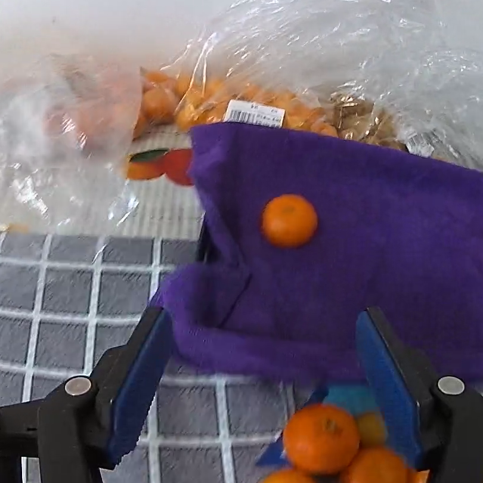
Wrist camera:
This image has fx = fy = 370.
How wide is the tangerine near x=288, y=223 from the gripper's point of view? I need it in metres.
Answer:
~0.041 m.
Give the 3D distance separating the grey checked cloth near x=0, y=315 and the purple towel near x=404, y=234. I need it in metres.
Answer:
~0.329 m.
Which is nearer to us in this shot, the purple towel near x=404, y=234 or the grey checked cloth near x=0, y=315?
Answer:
The grey checked cloth.
